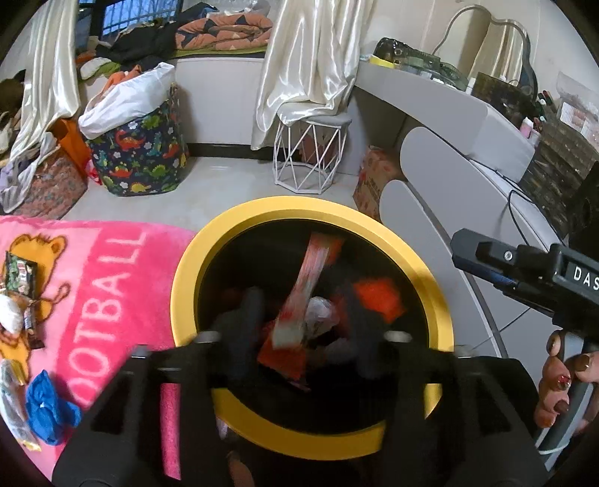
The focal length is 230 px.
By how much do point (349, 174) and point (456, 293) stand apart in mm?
1172

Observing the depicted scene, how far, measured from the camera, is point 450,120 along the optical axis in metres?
0.422

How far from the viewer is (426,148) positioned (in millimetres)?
535

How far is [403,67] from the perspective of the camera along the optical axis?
80.0cm

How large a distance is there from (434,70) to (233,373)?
4.343 ft

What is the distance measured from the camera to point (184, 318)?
5.50 inches

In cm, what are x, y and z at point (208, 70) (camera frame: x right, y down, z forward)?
(-48.4, -89.7, 92.0)

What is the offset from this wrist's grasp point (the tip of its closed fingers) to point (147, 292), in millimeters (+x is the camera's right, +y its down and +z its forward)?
(-150, 18, 57)

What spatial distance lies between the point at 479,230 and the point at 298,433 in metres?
0.482

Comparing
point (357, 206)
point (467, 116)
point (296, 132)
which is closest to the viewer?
point (467, 116)

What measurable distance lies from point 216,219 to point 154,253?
0.298 feet

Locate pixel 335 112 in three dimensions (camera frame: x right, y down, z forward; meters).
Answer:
(0.163, -0.568, 0.925)

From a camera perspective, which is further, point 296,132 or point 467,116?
point 296,132

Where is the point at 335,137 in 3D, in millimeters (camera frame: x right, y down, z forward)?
(177, -495, 1046)

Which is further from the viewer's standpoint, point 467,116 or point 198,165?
point 198,165

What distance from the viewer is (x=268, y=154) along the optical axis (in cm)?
134.1

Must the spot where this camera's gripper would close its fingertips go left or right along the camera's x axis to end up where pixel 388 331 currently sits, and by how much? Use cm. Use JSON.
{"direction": "right", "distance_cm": 3.6}

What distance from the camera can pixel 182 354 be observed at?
72mm

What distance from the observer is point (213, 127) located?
3.877 ft

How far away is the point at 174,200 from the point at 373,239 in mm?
1028

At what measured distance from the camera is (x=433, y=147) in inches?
19.86

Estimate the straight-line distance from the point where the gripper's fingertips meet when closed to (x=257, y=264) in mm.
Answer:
146

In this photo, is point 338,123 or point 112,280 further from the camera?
point 338,123

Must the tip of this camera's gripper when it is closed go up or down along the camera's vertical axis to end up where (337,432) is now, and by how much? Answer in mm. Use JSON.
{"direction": "down", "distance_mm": 104}

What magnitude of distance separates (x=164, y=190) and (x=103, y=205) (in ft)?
1.224

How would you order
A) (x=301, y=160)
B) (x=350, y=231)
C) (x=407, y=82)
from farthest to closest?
(x=301, y=160) → (x=407, y=82) → (x=350, y=231)

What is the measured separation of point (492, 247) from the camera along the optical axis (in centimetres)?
10.1
